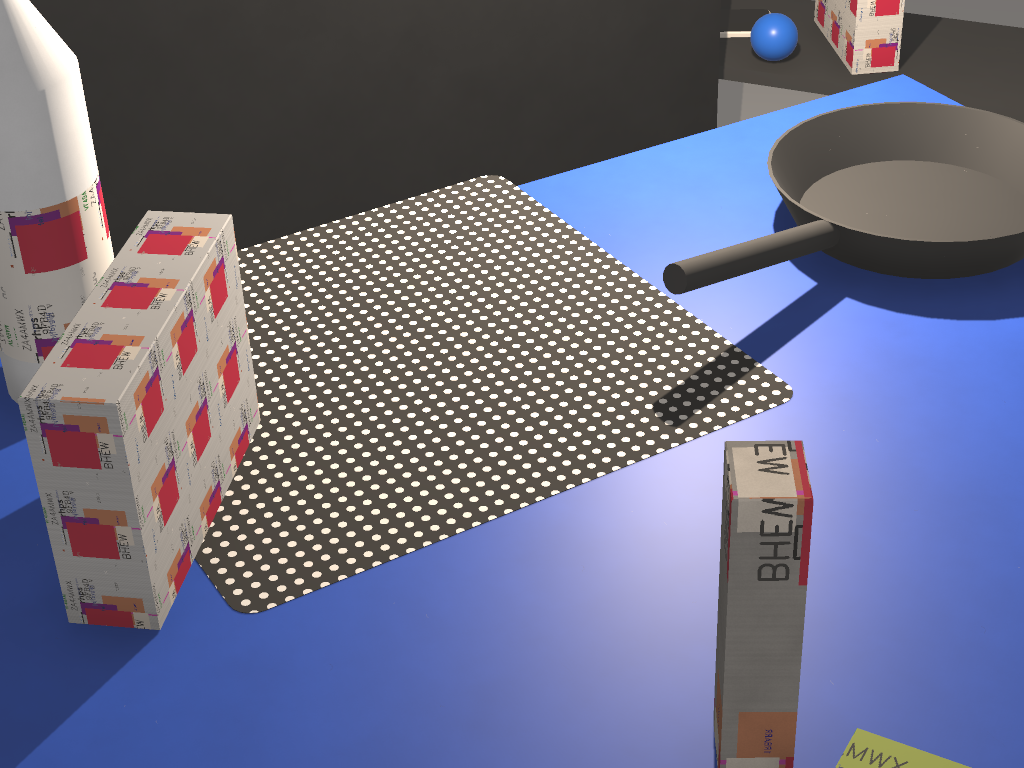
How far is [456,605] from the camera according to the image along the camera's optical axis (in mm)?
1021

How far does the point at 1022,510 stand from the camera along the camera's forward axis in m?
1.076

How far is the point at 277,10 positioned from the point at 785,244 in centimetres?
59.8

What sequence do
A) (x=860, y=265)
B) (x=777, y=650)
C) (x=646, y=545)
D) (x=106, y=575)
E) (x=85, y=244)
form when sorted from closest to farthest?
(x=777, y=650)
(x=106, y=575)
(x=646, y=545)
(x=85, y=244)
(x=860, y=265)

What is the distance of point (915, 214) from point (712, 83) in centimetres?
57.2

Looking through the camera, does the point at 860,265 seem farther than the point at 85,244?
Yes

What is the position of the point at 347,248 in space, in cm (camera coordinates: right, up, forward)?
(-12.9, 10.6, 137.8)

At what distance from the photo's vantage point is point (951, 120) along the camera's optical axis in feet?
4.768

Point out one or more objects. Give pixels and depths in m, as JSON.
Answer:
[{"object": "box", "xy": [143, 419], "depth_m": 0.963}]

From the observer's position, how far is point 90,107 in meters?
1.570

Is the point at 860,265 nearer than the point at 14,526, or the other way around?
the point at 14,526

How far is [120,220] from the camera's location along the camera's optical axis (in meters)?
1.638

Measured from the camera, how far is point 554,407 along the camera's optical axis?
1.185 meters

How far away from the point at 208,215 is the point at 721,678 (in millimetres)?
446

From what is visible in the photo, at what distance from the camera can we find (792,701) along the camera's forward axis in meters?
0.862

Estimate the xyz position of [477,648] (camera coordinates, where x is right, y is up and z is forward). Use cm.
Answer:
(-1.9, -14.9, 99.0)

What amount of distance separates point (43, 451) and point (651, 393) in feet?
1.403

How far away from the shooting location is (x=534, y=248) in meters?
1.368
